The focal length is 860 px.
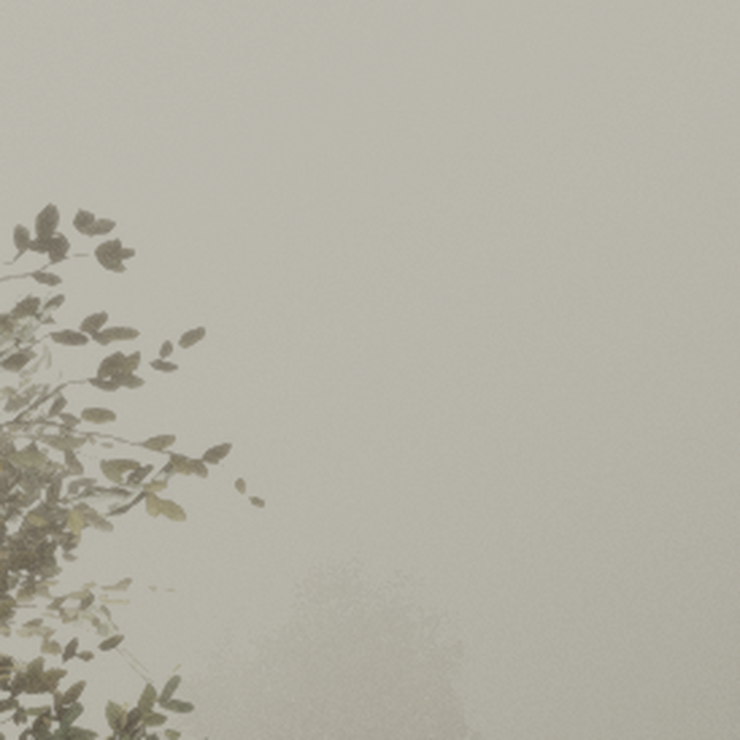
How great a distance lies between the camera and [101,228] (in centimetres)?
457

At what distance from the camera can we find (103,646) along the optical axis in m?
4.81
